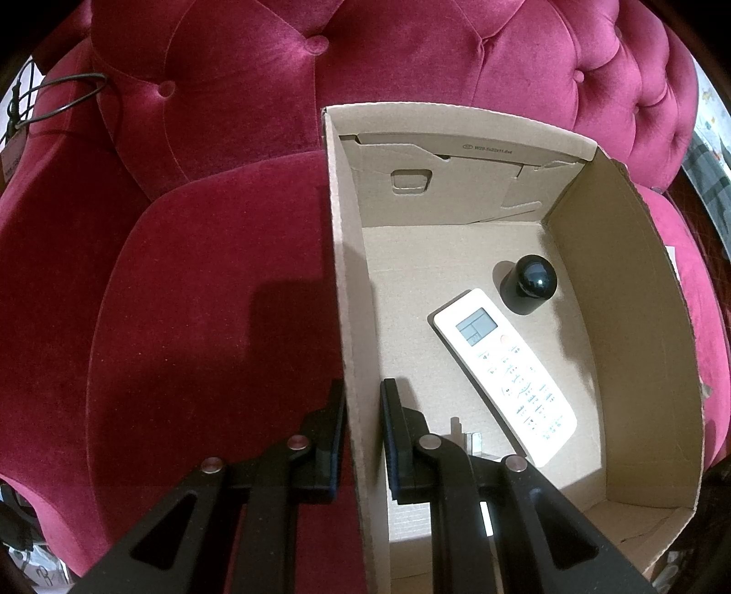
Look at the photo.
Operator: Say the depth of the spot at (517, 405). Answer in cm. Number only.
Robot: 15.6
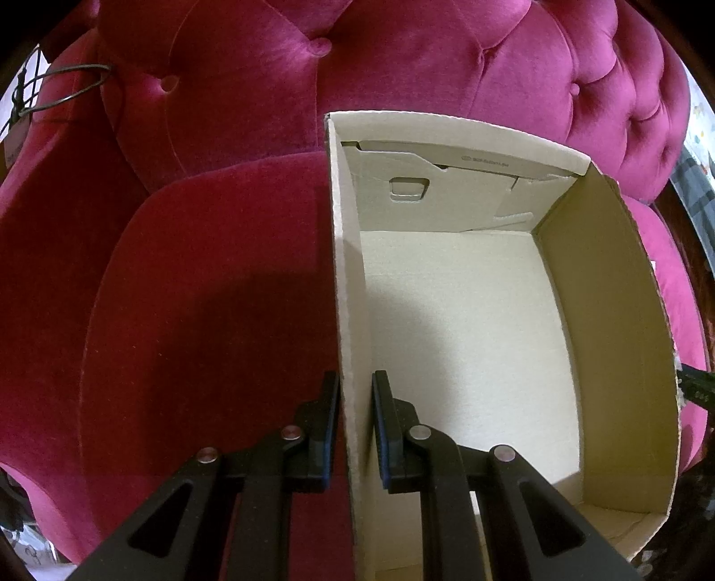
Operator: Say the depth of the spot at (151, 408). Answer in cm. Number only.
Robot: 17.0
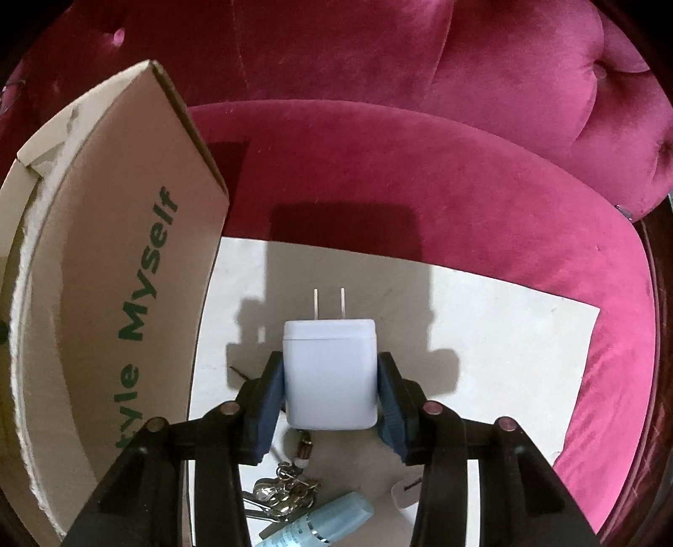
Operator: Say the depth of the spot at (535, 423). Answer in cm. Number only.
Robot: 11.9
